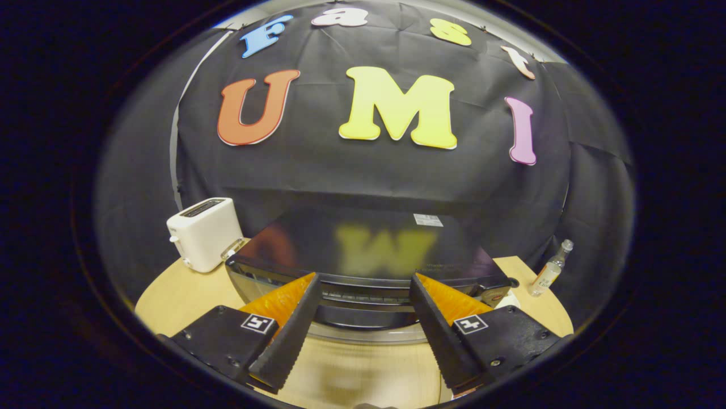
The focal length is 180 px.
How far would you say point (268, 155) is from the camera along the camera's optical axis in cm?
46.8

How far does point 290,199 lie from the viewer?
509 mm

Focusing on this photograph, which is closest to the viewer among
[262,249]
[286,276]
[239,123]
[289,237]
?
[286,276]

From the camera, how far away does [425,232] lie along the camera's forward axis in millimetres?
277

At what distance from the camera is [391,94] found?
0.440 meters

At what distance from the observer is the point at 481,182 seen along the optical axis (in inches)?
20.12

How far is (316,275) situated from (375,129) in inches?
18.24

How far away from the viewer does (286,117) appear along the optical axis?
0.441m

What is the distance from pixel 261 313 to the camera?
2.88 inches

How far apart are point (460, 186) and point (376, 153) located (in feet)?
0.924

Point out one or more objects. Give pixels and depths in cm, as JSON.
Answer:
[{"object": "small red control", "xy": [496, 297], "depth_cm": 14.3}]

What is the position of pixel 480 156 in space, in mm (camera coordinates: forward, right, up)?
(486, 363, 189)

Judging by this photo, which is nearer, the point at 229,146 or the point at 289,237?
the point at 289,237

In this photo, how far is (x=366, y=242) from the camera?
235 mm

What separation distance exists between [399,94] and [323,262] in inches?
21.37

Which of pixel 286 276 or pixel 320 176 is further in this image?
pixel 320 176

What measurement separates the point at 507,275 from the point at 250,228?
854 millimetres

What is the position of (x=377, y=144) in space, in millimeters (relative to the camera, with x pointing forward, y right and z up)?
(485, 26, 204)
